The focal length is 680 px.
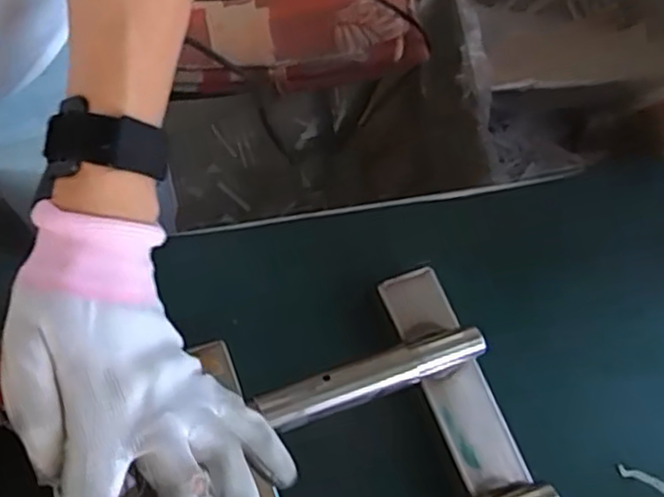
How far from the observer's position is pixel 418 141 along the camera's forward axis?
973 millimetres

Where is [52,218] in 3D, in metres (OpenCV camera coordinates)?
(-0.124, -0.013, 0.282)

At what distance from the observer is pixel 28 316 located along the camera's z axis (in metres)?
0.262

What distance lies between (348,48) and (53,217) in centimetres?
53.1

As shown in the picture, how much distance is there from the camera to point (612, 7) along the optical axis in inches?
55.59

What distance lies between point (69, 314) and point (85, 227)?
39 mm

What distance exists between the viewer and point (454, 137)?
2.900 ft

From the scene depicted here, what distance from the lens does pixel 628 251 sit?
0.538 metres

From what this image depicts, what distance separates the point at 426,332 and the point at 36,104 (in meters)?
0.290

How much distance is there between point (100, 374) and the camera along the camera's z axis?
259 millimetres

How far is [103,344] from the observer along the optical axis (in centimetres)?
26.6

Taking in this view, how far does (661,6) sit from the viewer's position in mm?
1325

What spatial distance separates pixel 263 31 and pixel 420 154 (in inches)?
12.29

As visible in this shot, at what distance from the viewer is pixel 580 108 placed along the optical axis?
47.05 inches

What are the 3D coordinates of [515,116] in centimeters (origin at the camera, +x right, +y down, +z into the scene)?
(28.1, -21.9, 122.5)

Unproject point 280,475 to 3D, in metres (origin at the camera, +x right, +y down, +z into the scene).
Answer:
(-0.026, 0.101, 0.313)
